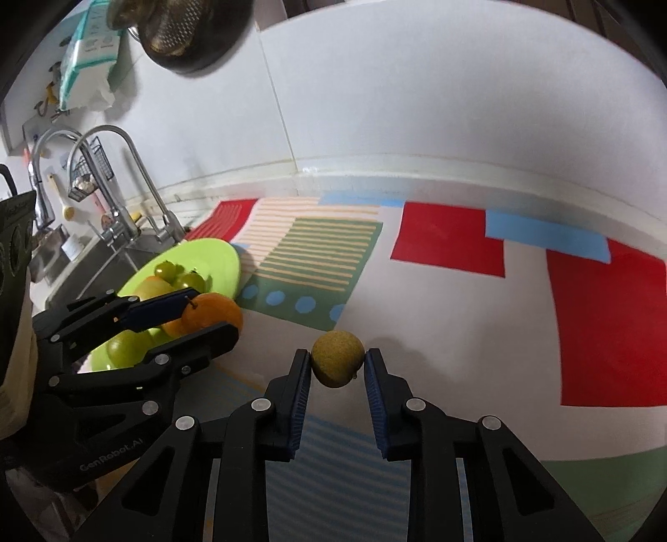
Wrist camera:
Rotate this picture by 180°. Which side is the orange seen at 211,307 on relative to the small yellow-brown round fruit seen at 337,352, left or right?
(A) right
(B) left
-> A
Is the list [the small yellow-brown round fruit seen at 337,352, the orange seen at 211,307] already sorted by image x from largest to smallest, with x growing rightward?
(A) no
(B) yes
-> B
